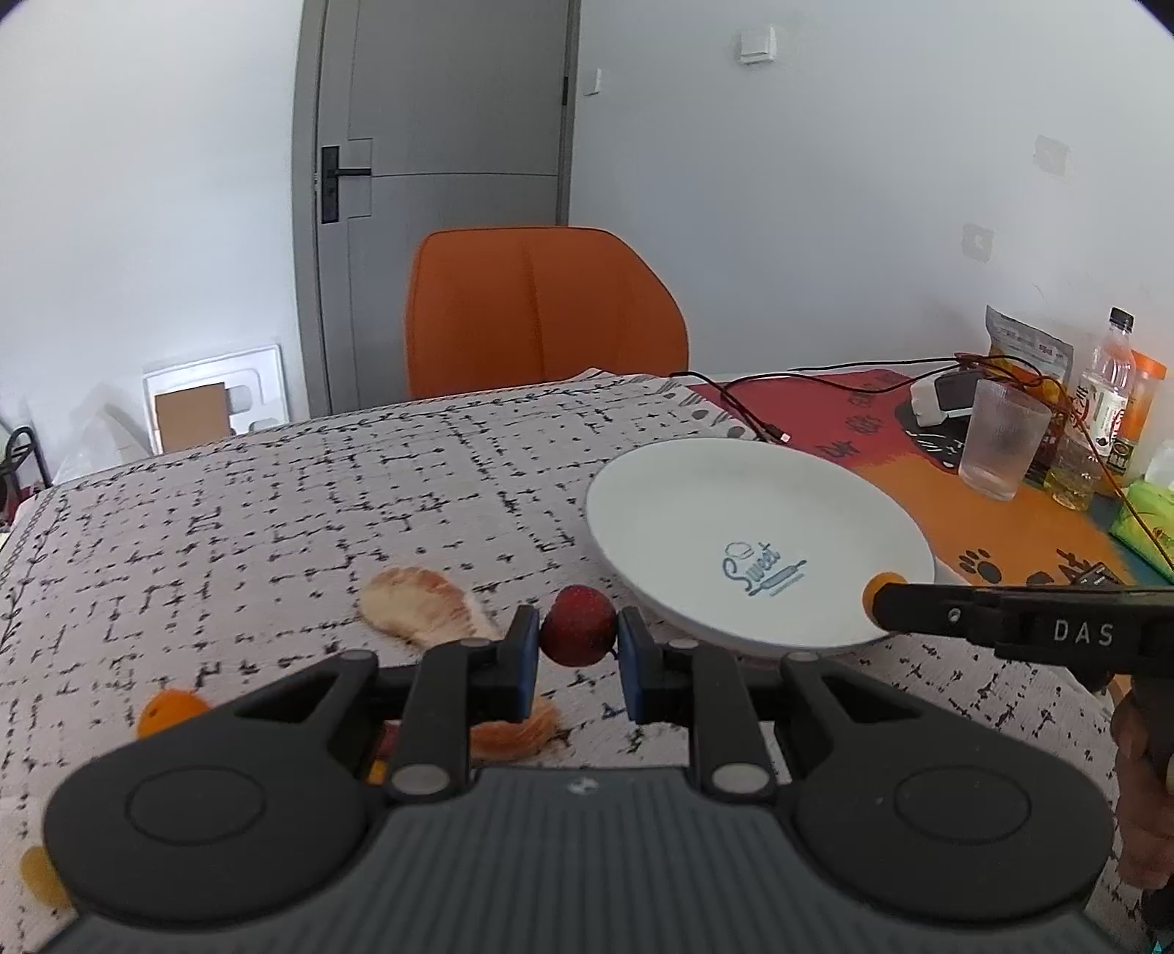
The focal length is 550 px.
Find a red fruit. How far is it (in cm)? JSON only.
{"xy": [577, 634], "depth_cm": 13.3}
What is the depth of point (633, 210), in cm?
137.1
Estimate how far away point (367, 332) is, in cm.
155.2
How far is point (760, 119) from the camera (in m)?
0.90
